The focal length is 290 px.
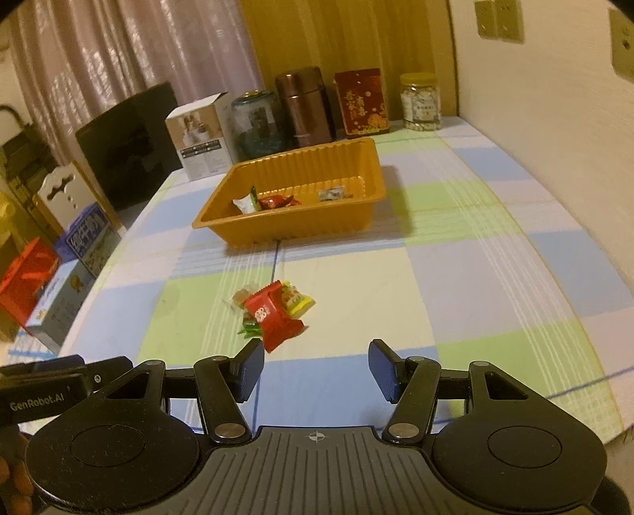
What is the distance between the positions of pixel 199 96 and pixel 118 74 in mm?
549

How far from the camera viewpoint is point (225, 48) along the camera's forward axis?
1145mm

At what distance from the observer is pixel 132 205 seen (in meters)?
0.94

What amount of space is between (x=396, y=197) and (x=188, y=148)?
0.50 metres

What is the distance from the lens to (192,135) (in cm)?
60.0

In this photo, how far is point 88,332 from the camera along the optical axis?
37.5 centimetres

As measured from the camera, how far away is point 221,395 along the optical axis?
0.234ft

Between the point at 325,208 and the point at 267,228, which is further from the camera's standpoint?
the point at 267,228

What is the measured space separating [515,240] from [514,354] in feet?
0.57

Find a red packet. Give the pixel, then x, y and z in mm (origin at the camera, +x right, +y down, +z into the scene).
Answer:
(274, 317), at (-43, 43, 296)

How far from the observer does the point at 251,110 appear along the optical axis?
1.933 ft

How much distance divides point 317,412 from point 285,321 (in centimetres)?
9.8

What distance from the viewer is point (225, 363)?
9.4cm

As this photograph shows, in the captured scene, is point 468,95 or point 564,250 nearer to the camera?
point 564,250

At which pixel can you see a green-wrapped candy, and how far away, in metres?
(249,329), 0.317 metres

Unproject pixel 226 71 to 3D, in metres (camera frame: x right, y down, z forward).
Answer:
(-0.475, -1.072, 1.250)

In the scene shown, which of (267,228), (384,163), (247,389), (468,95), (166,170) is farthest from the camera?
(166,170)

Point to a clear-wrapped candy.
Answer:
(239,297)

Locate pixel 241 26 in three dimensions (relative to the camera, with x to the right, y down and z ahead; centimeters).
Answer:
(-37.0, -121.5, 104.0)

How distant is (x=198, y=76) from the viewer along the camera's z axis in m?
1.24

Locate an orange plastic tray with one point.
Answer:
[368, 166]
